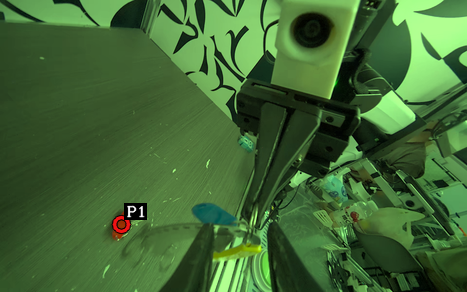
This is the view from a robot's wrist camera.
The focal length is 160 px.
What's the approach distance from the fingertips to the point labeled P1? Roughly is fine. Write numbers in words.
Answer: fourteen centimetres
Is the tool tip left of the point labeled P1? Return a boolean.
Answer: false
